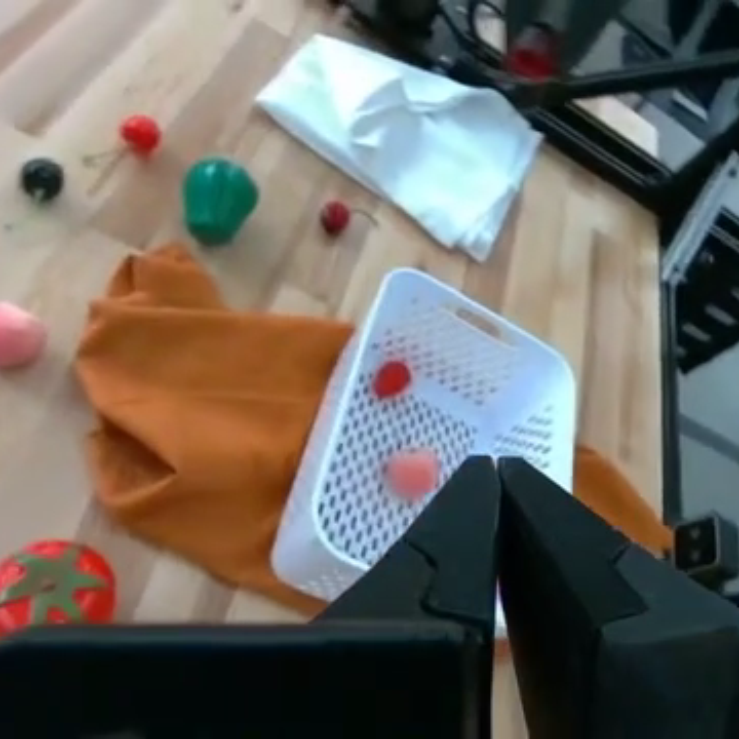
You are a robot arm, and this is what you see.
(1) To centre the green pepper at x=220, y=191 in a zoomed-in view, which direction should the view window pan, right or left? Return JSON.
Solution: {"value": "left"}
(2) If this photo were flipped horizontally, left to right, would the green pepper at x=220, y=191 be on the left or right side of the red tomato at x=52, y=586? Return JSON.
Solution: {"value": "left"}
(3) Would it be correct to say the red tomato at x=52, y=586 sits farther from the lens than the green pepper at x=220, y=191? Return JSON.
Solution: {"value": "no"}
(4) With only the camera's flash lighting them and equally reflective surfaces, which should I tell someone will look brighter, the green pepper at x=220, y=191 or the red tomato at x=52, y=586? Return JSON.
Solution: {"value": "the red tomato"}
